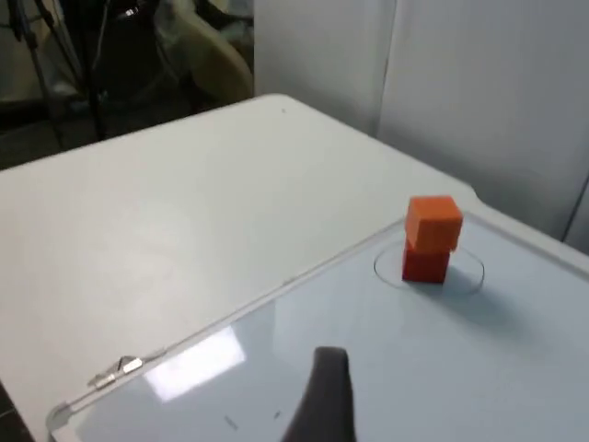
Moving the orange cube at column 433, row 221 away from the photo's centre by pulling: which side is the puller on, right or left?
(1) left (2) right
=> (2) right
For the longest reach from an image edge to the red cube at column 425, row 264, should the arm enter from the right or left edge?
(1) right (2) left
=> (2) left
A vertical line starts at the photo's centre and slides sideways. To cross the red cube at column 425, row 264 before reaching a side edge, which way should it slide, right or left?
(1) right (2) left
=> (1) right
